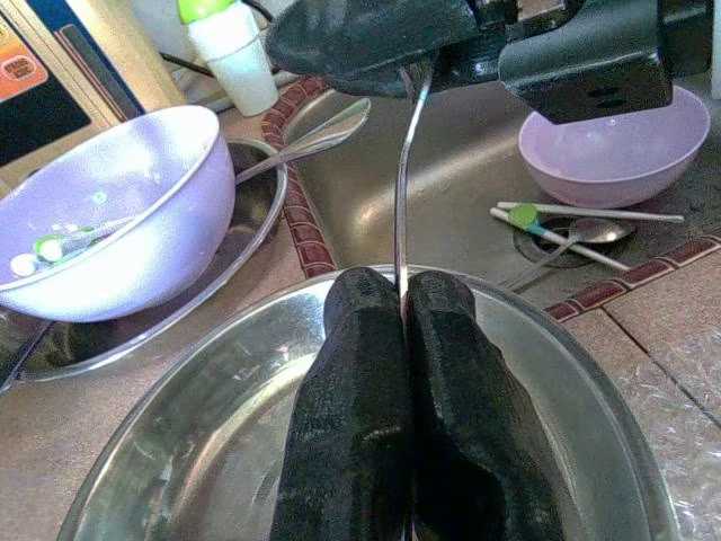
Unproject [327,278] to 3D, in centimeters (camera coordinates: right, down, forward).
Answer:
(-1.5, 0.2, 17.6)

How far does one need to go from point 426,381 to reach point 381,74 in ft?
0.266

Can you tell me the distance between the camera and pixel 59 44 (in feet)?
0.845

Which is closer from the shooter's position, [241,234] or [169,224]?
[169,224]

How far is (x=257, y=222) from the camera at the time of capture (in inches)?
9.51

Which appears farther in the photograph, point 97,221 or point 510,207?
point 510,207

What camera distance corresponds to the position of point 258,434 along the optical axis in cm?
16.9

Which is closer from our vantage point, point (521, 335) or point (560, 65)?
point (560, 65)

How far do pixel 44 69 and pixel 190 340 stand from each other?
0.632 feet

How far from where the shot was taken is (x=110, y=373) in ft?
0.718

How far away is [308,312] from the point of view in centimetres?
17.6

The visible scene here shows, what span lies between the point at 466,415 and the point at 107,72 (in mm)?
310

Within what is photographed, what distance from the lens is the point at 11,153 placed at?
28.1cm

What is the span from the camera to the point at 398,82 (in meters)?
0.116

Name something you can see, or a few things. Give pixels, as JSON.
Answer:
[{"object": "thin metal fork", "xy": [400, 169]}]

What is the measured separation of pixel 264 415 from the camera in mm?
173

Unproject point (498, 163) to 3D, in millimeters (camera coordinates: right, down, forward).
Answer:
(132, -109, 446)

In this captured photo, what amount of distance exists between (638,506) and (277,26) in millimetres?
147
